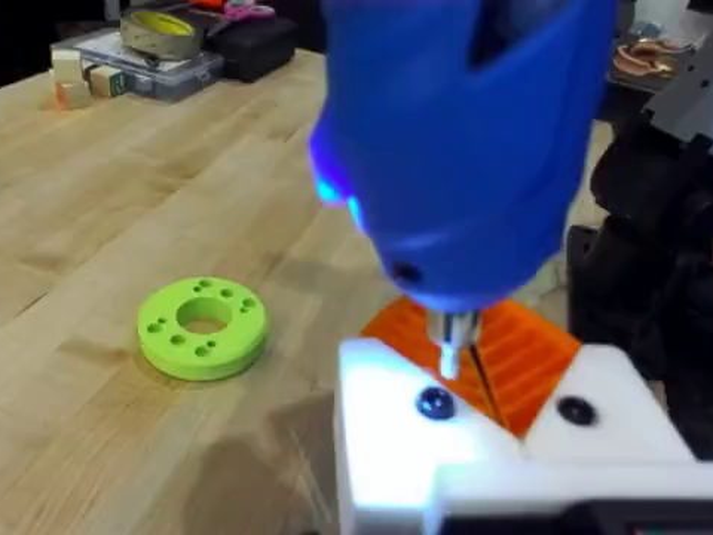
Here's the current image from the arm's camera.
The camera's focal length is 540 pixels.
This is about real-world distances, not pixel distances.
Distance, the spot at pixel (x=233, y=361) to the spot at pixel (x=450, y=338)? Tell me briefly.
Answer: Somewhere around 0.239 m.
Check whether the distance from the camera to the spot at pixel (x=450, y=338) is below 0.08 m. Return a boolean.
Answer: False
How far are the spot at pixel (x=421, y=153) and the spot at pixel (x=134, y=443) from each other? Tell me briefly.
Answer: Straight line: 0.288 m.
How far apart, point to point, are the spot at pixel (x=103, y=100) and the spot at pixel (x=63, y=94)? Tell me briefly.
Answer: Close to 0.053 m.
